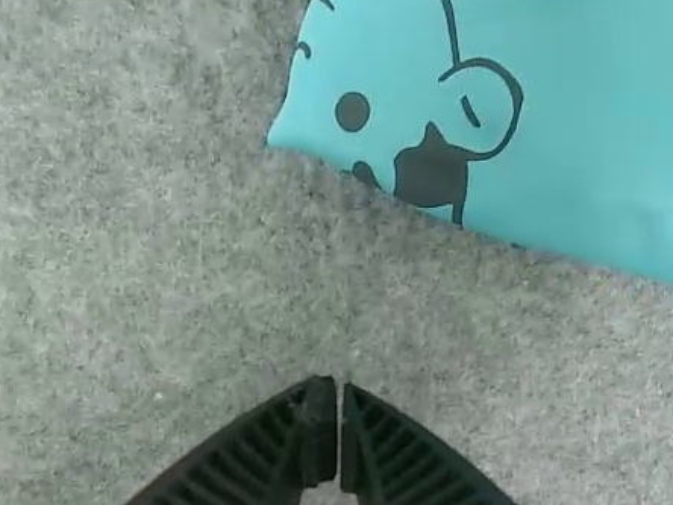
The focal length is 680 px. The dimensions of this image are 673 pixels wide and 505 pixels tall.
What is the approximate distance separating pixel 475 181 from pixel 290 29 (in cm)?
8.5

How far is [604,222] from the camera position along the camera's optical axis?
19.0cm

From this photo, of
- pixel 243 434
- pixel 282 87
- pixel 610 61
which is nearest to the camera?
pixel 243 434

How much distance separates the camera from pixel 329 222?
0.240m

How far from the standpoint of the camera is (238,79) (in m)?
0.233

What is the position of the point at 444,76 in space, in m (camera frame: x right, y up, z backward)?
(0.030, 0.049, -0.193)

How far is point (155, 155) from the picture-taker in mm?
234

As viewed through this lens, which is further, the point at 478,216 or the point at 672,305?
the point at 672,305

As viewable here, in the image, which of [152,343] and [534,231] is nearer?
[534,231]

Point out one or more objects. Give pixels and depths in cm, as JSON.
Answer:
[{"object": "turquoise shirt", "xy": [613, 90], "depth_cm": 18.6}]

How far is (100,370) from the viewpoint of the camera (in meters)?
0.241

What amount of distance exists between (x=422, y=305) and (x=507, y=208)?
0.062m

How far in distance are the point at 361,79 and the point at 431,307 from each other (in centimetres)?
8.9

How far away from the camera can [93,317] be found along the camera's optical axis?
9.39 inches

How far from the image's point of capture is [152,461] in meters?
0.244

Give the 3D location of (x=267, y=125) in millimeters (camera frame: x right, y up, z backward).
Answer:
(-23, 43, -235)

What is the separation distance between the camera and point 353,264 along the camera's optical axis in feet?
0.793

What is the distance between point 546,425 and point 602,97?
12.7 centimetres
